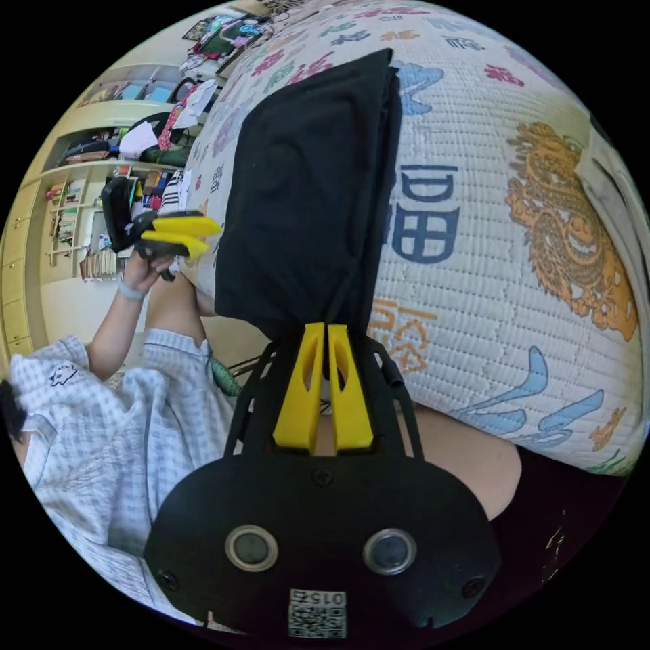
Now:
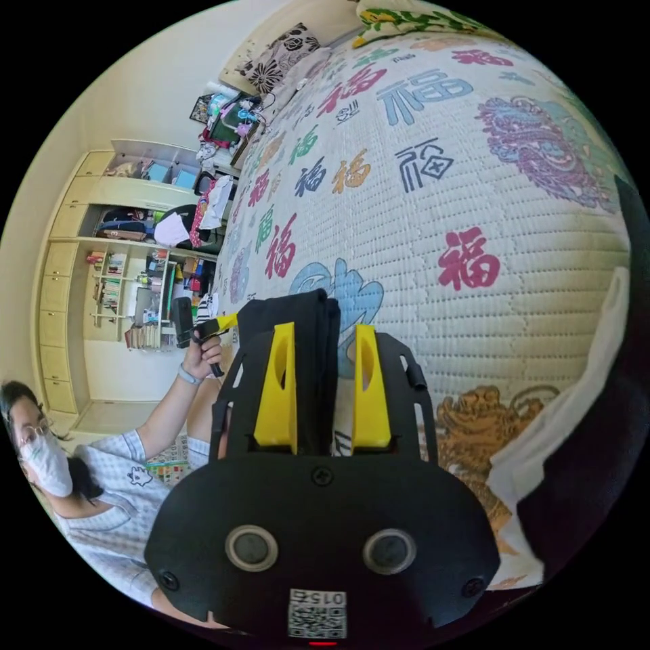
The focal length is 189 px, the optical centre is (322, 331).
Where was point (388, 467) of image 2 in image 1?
on the gripper
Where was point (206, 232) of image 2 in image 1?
[179, 132]
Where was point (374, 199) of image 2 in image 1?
out of view
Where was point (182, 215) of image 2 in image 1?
[152, 123]
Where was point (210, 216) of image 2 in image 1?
[187, 114]
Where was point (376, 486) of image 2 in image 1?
on the gripper
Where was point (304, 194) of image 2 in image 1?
out of view
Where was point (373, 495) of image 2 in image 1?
on the gripper
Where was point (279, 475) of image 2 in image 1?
on the gripper
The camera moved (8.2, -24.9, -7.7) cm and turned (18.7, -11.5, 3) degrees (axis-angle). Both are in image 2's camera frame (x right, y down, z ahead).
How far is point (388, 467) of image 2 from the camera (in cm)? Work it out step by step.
Match in image 1: it moves with the camera, so can't triangulate
Estimated depth: about 4.6 cm
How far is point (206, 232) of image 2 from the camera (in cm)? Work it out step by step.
Match in image 1: (179, 132)
Lens distortion: too large to triangulate
Estimated depth: about 144.6 cm
